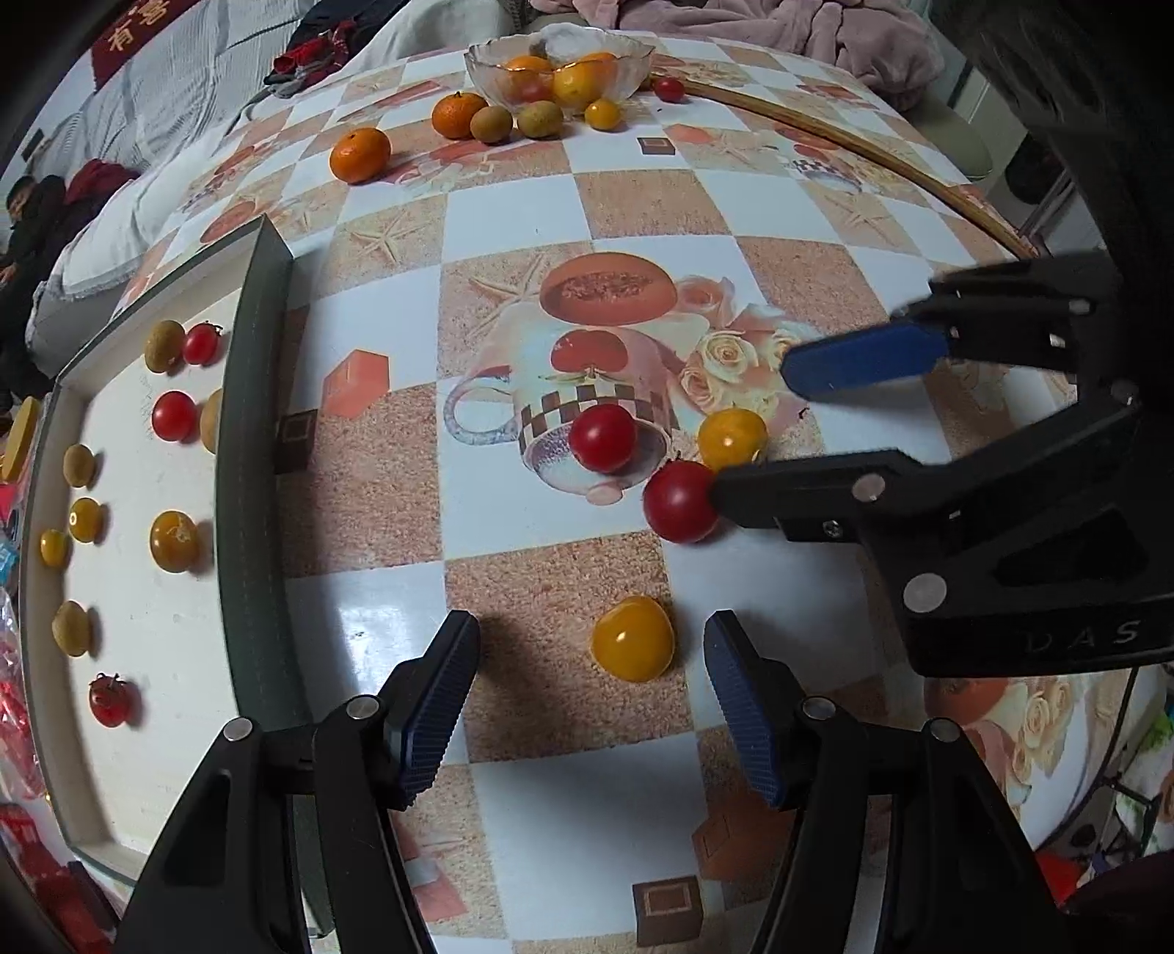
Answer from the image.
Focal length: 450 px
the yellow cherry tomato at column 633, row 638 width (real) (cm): 2.2
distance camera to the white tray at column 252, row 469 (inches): 4.9
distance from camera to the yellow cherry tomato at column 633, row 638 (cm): 10.9
